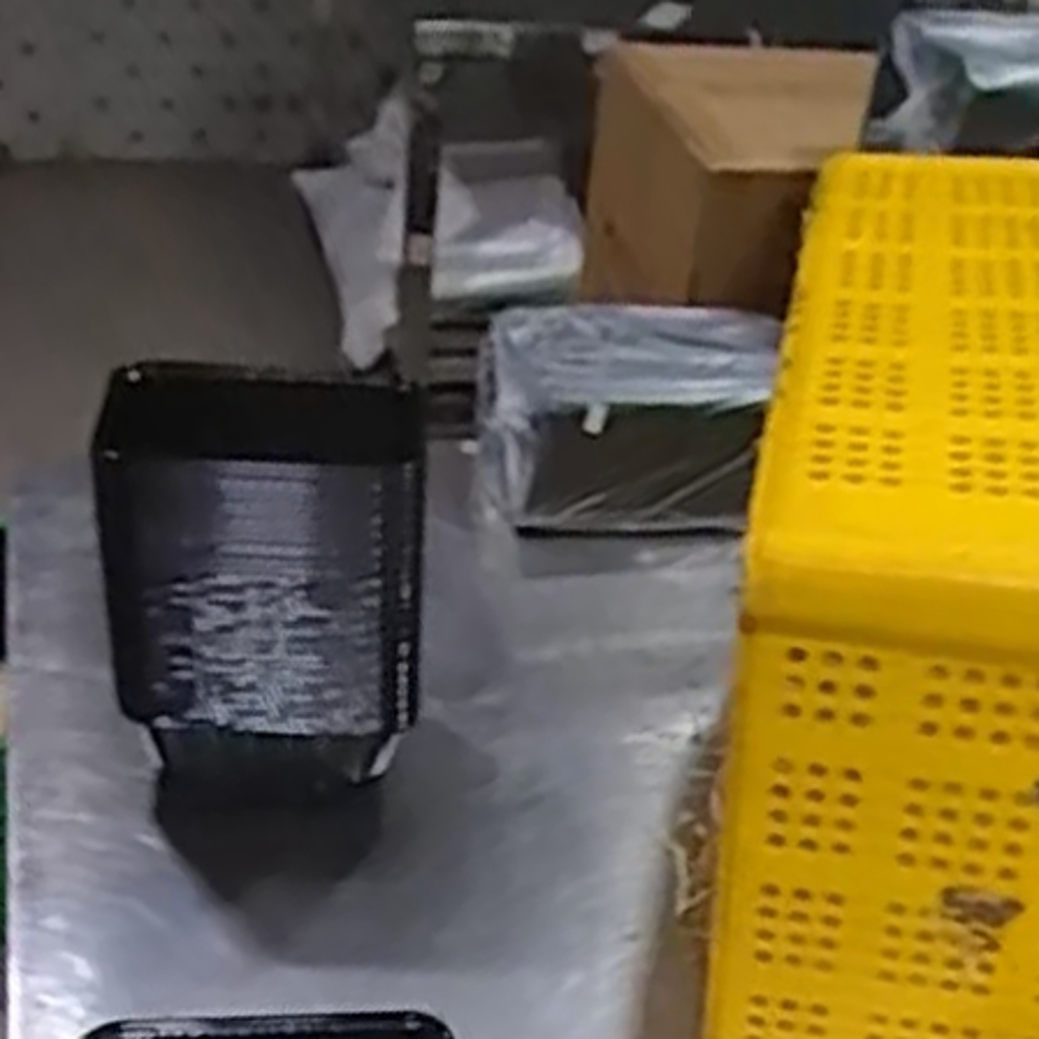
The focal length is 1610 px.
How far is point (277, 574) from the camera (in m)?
0.923
